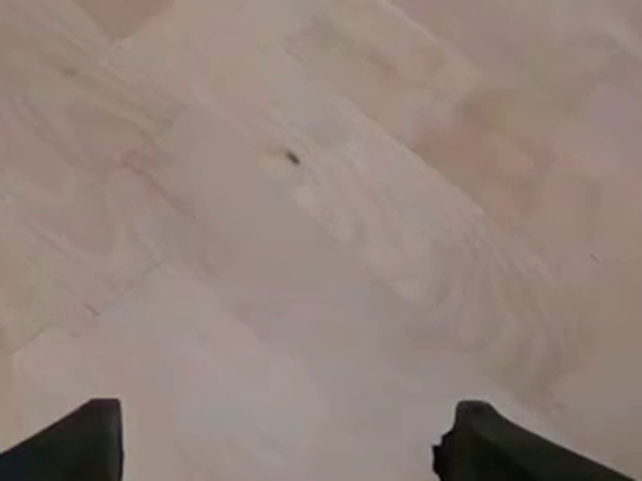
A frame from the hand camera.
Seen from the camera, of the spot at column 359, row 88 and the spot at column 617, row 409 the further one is the spot at column 359, row 88.
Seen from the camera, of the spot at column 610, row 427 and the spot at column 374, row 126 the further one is the spot at column 374, row 126.
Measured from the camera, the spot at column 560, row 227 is 29.1 cm away.
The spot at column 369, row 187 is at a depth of 29.5 cm.
